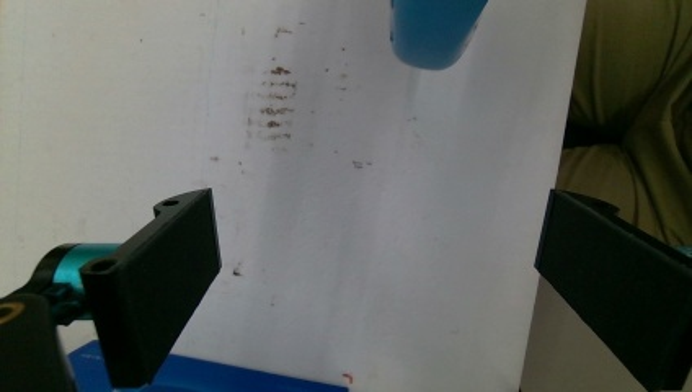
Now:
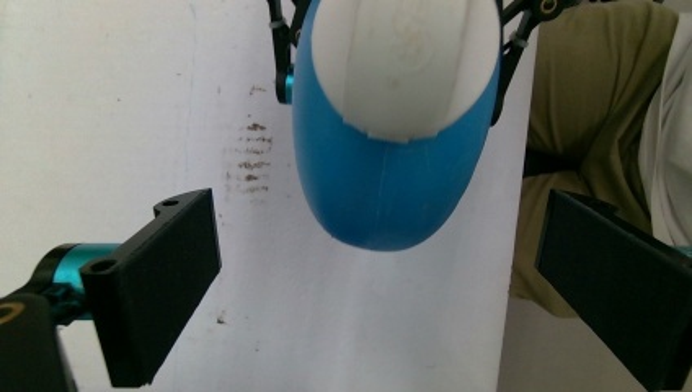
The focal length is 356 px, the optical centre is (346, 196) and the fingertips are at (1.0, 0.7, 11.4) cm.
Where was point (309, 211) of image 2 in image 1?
[331, 163]
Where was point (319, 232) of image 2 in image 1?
[341, 184]
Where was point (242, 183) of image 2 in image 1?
[263, 130]
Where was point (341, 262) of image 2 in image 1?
[365, 216]
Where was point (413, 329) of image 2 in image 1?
[439, 291]
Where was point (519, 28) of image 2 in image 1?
out of view
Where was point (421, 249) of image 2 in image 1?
[450, 204]
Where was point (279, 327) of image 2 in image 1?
[297, 282]
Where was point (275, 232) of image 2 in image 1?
[295, 182]
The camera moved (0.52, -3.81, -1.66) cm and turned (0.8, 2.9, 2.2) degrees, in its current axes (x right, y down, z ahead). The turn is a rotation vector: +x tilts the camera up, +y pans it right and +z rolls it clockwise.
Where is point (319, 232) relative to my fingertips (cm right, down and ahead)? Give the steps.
Same point in image 1: (341, 184)
Lens distortion: small
Without the rotation = (341, 184) rotated by (-0.8, -2.9, -2.2) degrees = (323, 190)
Parallax in y = 190 − 232 = -42 px
Pixels from centre = 190 − 196 = -6 px
Depth = (focal length × move down − pixels from centre × move ahead) / parallax = (356 × (-3.81) − (-6) × (-1.66)) / (-42) = (-1356.36 − 9.96) / (-42) = -1366.32 / (-42) = 32.5 cm
Right of the camera = (x − centre x) × depth / focal length = (319 − 346) × 32.5 / 356 = -2.5 cm
Down from the camera = (y − centre y) × depth / focal length = (232 − 196) × 32.5 / 356 = 3.3 cm
From the fingertips = (right, down, depth) − fingertips = (-2.5, 3.3, 32.5) − (1.0, 0.7, 11.4) = (-3.5, 2.6, 21.1) cm
Is that point where the fingertips would close? no
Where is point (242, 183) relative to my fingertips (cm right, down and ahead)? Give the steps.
Same point in image 1: (263, 130)
Lens distortion: small
Without the rotation = (263, 130) rotated by (-0.8, -2.9, -2.2) degrees = (242, 138)
Parallax in y = 138 − 183 = -45 px
Pixels from centre = 138 − 196 = -58 px
Depth = (focal length × move down − pixels from centre × move ahead) / parallax = (356 × (-3.81) − (-58) × (-1.66)) / (-45) = (-1356.36 − 96.28) / (-45) = -1452.64 / (-45) = 32.3 cm
Right of the camera = (x − centre x) × depth / focal length = (242 − 346) × 32.3 / 356 = -9.4 cm
Down from the camera = (y − centre y) × depth / focal length = (183 − 196) × 32.3 / 356 = -1.2 cm
From the fingertips = (right, down, depth) − fingertips = (-9.4, -1.2, 32.3) − (1.0, 0.7, 11.4) = (-10.4, -1.9, 20.9) cm
Is that point where the fingertips would close? no
